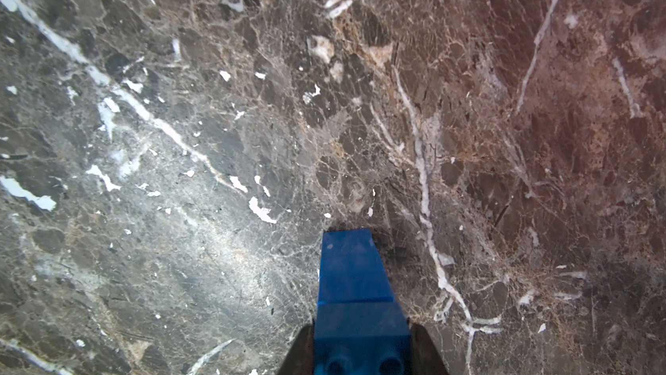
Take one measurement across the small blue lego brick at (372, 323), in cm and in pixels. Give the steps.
Real span ~ 3.1 cm
Edges: (315, 323), (406, 323)
Apparent span = 406 - 315 = 91 px
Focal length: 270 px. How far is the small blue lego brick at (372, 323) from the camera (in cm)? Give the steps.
Depth = focal length * real span / apparent span = 270 * 3.1 / 91 = 9.2 cm
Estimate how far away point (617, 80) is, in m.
0.182
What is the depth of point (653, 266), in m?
0.214
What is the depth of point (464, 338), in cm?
20.9
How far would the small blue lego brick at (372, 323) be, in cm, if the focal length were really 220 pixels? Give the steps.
Depth = focal length * real span / apparent span = 220 * 3.1 / 91 = 7.5 cm
